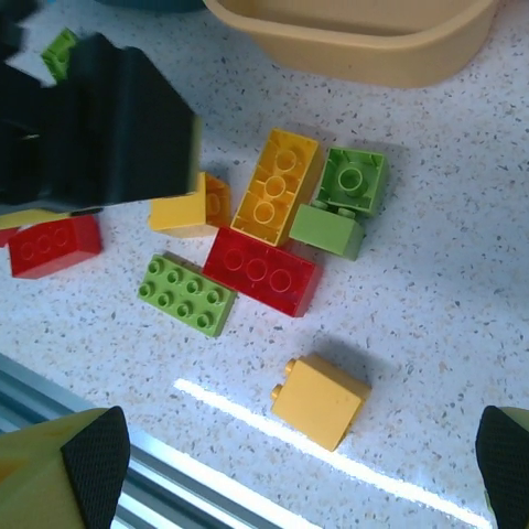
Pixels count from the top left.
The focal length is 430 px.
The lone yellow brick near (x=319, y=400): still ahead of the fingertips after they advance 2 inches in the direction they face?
Yes.

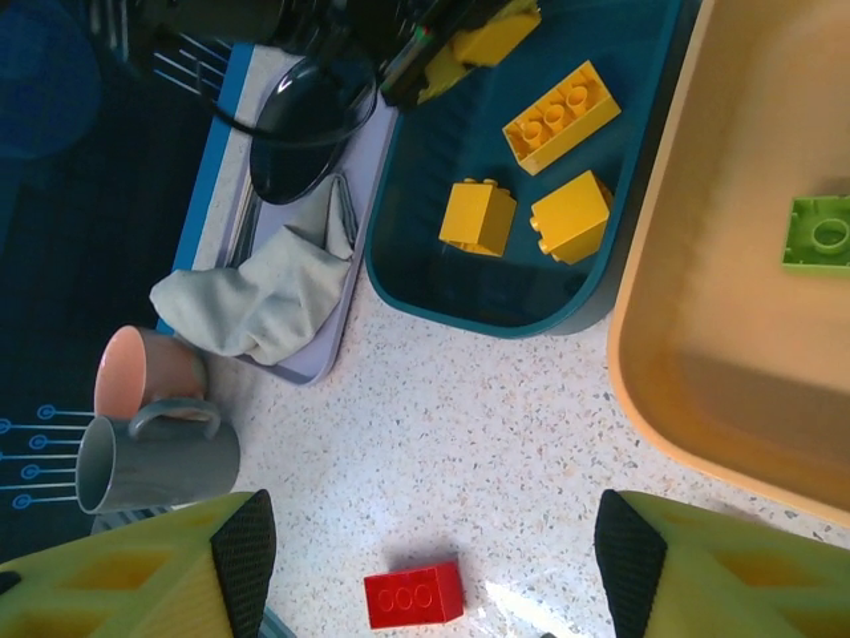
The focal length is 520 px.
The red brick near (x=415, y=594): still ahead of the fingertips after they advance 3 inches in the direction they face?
Yes.

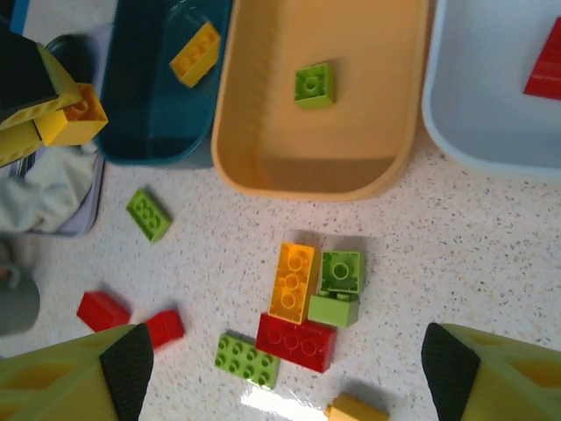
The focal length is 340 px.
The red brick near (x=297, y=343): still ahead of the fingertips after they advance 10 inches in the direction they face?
No.

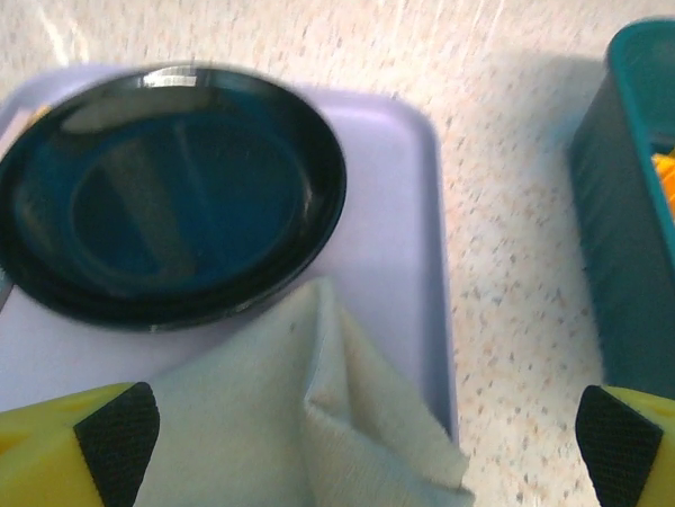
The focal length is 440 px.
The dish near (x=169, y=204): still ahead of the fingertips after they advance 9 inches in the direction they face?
No.

